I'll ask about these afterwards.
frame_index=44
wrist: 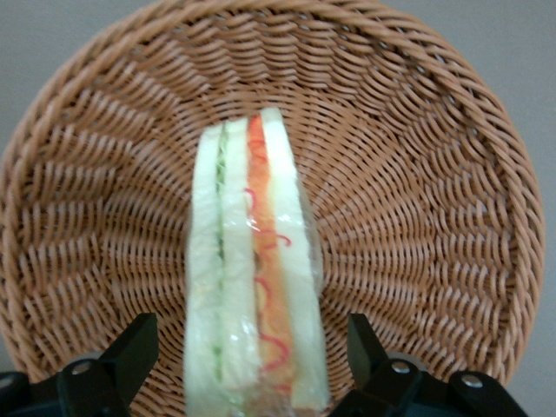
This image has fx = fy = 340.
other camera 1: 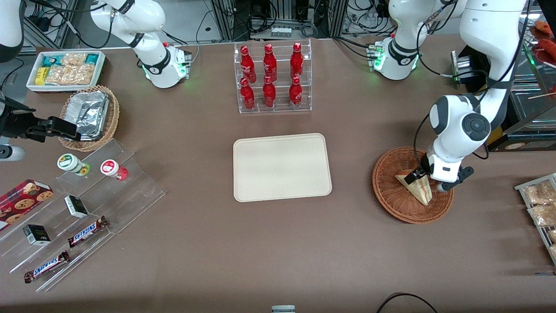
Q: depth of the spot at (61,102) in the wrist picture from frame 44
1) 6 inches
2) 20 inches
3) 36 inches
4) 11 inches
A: 1)
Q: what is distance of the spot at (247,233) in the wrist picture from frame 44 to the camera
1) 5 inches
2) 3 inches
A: 1)
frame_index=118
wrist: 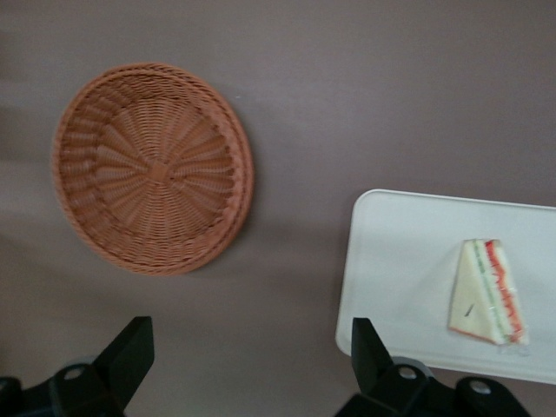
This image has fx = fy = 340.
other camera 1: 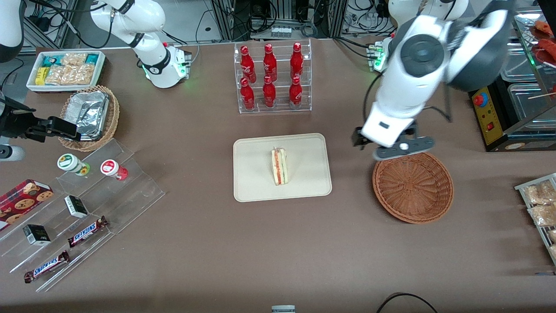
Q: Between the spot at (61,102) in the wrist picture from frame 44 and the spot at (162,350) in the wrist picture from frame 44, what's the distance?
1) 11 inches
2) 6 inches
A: 2)
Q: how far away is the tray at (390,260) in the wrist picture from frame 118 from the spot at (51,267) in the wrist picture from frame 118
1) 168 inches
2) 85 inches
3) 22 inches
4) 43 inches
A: 3)
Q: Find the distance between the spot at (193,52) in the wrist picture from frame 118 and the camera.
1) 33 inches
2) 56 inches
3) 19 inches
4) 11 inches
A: 3)
